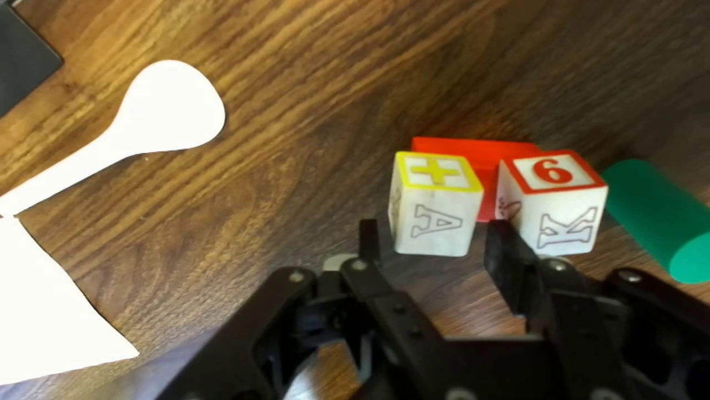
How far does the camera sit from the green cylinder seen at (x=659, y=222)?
16.9 cm.

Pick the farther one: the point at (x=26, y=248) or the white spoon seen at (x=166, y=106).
The point at (x=26, y=248).

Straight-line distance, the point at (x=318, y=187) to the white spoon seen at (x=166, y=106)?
7.9 cm.

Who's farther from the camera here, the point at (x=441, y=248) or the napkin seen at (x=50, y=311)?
The napkin seen at (x=50, y=311).

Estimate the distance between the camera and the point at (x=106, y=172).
20.4 cm.

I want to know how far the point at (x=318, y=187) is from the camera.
21.0 cm.

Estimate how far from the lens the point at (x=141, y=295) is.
25.2 cm.

